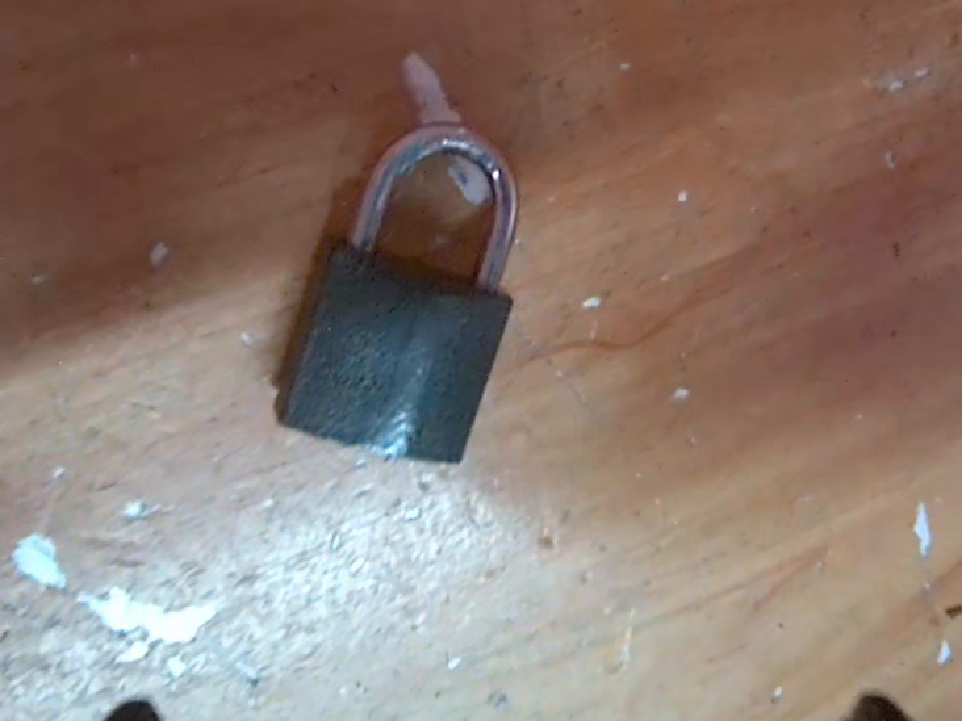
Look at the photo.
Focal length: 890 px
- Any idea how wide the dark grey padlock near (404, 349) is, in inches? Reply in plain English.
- The real width of the dark grey padlock near (404, 349) is roughly 1.2 in.
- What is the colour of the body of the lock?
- The body of the lock is dark grey.
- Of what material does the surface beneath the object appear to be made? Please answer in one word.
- Wood
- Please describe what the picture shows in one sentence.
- The picture shows a closed padlock with a dark body and a shiny metal shackle lying on a worn brown wooden surface marked with pale flecks.
